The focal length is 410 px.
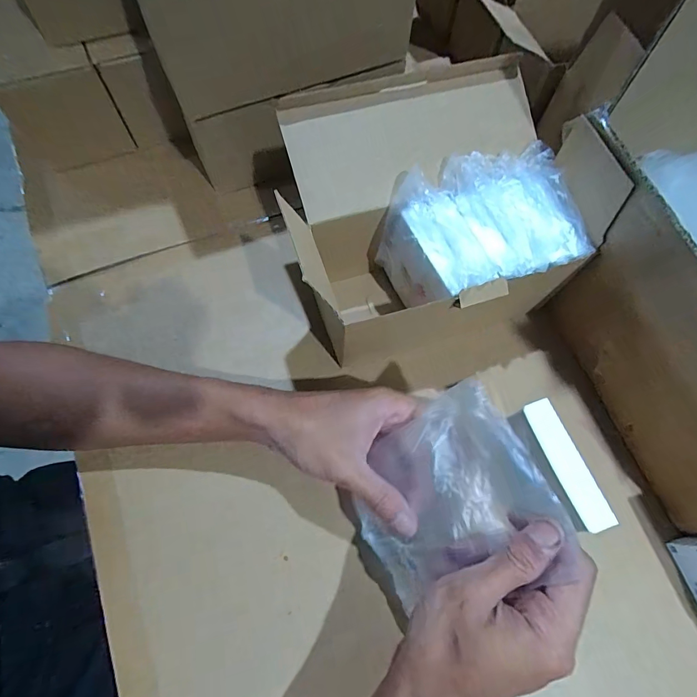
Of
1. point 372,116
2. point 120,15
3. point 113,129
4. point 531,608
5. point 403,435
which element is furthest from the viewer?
point 113,129

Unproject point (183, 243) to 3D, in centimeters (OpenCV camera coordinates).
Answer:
(-16.8, -10.7, 41.3)

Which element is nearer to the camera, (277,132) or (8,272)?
(277,132)

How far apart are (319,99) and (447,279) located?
16.9 cm

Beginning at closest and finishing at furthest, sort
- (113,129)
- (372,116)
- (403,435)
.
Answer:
(403,435)
(372,116)
(113,129)

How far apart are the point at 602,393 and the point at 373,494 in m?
0.235

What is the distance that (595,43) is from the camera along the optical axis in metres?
0.362

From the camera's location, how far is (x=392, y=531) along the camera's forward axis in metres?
0.275

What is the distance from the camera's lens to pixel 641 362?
0.320m

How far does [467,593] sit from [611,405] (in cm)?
23.0

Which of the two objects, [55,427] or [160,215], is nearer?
[55,427]

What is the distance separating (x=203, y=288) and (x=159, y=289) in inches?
1.61

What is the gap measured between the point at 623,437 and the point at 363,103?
0.355 meters

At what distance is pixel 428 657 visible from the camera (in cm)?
21.4

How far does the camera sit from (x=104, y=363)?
31.0 cm

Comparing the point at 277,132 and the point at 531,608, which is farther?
the point at 277,132

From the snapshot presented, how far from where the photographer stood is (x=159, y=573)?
30.3 centimetres

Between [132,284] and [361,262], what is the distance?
22.3 centimetres

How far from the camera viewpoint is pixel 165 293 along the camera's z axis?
396 millimetres

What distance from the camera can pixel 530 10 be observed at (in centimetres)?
43.3

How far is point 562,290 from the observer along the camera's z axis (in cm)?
36.0

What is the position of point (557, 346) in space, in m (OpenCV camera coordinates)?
(0.195, -0.002, 0.377)

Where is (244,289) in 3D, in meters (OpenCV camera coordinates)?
(-0.104, -0.059, 0.406)
